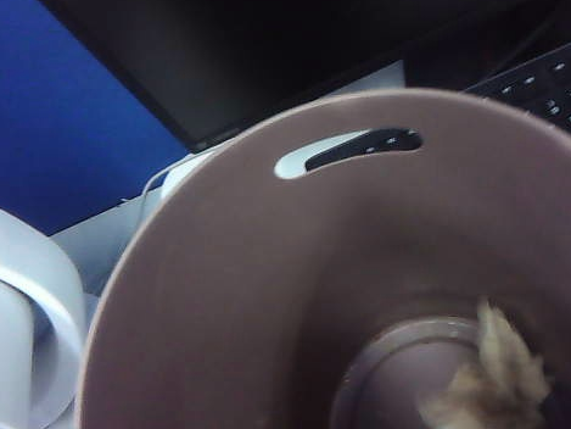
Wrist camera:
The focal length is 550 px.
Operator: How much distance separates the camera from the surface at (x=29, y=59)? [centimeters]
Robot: 46.9 cm
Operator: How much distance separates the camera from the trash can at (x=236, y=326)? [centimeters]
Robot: 29.1 cm
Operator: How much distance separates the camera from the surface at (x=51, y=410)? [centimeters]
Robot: 48.6 cm
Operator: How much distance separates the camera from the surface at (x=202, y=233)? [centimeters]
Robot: 24.9 cm
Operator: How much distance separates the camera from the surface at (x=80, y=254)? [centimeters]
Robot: 64.6 cm
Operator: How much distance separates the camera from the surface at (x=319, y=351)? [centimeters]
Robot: 36.0 cm
